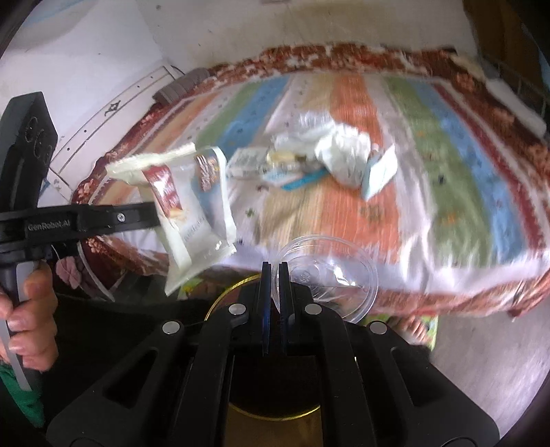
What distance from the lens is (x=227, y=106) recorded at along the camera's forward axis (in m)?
0.720

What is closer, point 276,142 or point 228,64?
point 276,142

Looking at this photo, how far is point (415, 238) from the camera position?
256 mm

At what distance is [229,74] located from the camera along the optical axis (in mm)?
1027

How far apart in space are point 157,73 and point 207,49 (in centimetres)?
41.4

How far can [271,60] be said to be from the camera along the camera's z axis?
0.986 meters

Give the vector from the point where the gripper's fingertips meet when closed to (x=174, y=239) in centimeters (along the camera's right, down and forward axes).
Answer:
(-6.2, -2.3, -0.8)

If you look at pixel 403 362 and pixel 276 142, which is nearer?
pixel 403 362

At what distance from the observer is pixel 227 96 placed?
81.1 centimetres

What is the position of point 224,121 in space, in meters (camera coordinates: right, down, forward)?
(-0.160, -0.313, 0.631)

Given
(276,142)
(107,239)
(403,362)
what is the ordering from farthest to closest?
(107,239) > (276,142) > (403,362)

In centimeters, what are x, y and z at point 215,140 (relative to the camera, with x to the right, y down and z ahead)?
(-16.6, -22.2, 56.3)

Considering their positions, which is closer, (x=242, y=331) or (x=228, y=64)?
(x=242, y=331)

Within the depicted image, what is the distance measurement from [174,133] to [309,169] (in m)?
0.621

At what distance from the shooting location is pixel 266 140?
0.485m

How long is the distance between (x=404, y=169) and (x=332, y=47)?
3.273 ft

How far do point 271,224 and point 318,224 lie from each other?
0.238 feet

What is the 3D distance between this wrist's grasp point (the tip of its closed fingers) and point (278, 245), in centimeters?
18.0

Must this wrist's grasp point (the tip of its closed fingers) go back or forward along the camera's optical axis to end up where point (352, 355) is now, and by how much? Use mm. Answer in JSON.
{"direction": "back", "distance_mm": 77}

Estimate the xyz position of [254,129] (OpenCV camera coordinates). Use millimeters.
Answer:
(-52, -240, 542)

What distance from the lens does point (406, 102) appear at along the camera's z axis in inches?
18.79

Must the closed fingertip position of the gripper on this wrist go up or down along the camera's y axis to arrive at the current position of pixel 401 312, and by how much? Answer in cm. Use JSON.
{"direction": "down", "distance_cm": 13.5}

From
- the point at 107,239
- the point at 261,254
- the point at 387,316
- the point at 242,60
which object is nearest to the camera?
the point at 261,254

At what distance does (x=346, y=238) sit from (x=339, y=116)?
1.201 ft

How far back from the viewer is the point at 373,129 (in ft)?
1.393

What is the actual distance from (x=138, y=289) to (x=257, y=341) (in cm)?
110.6

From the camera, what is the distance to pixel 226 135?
0.563 metres
